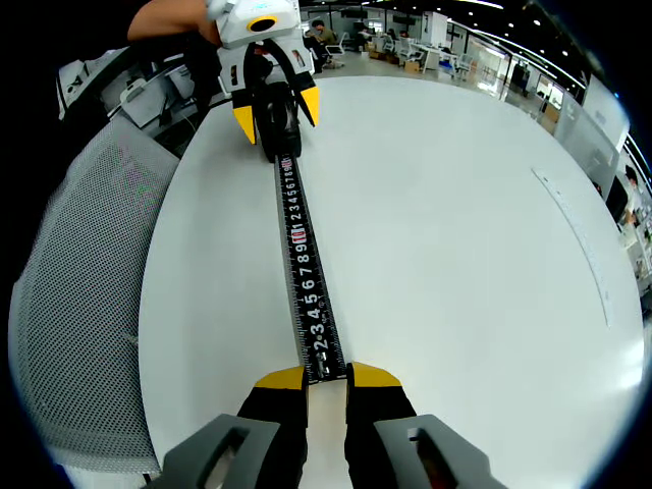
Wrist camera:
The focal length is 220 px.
Query: Give me the depth of pixel (x=428, y=254).
Result: Roughly 15.5 cm
Query: How far from the camera would you say pixel (x=479, y=372) is?
Result: Roughly 11.0 cm
Query: As seen in the photo, which lies farther from the camera: pixel (x=237, y=114) or the blade located at (x=304, y=276)?
Result: Pixel (x=237, y=114)
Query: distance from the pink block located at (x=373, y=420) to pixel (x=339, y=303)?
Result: Not in this picture
